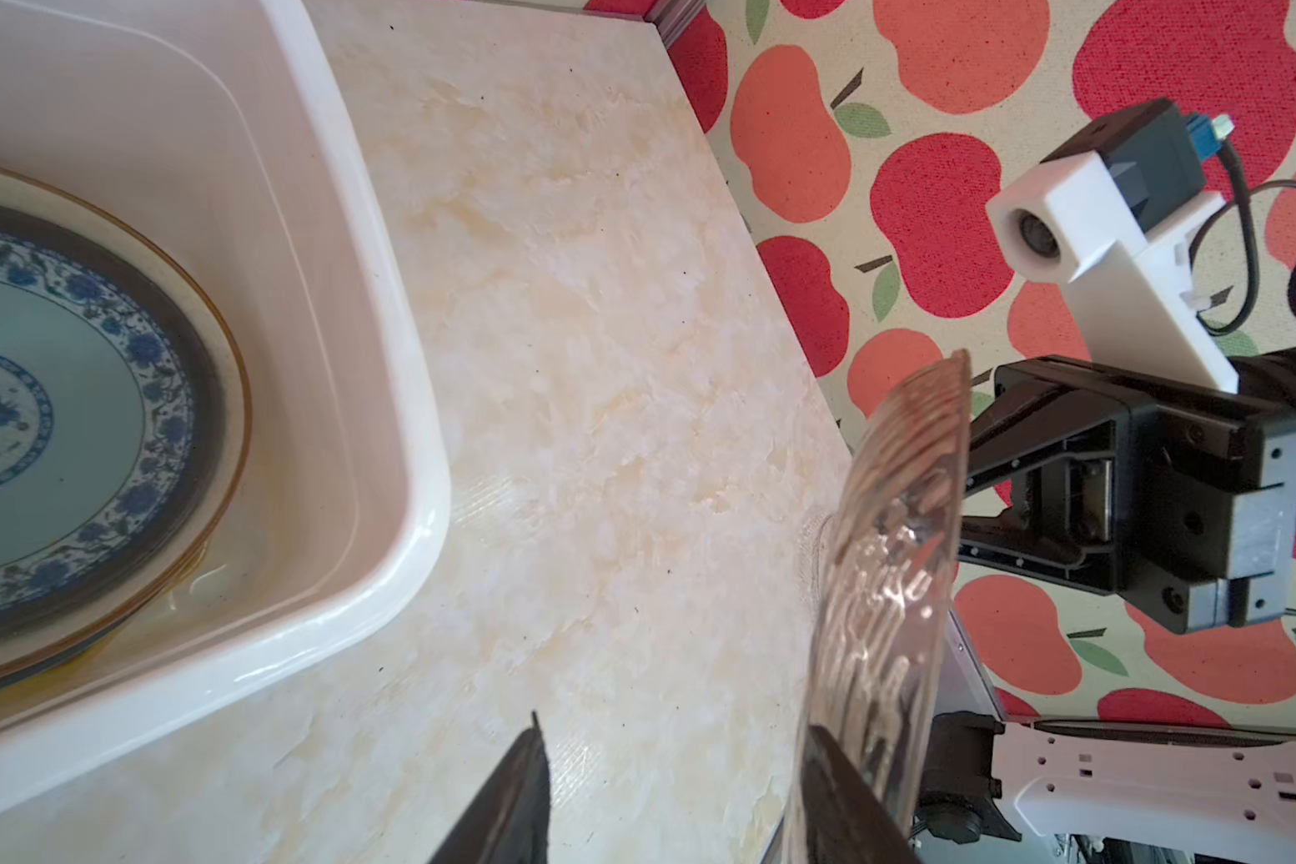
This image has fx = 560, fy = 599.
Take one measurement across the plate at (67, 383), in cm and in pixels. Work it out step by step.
Physical size ≈ 16.3 cm
Edge pixels: (68, 196), (68, 654)
Size in the image = 654 − 196 = 458 px
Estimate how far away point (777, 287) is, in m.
0.76
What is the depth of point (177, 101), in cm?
21.8
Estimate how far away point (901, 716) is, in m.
0.10
